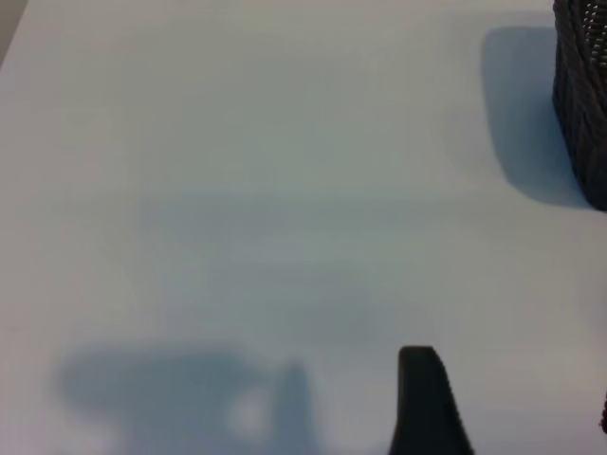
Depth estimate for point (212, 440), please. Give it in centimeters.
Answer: The depth is 23.6 cm.
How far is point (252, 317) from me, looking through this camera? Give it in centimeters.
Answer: Point (252, 317) sits about 26.9 cm away.
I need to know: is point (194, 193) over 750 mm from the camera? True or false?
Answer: False.
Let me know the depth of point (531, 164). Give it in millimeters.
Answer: That's 331 mm.
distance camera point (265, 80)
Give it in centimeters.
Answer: 36.6 cm.
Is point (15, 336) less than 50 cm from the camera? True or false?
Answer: True.
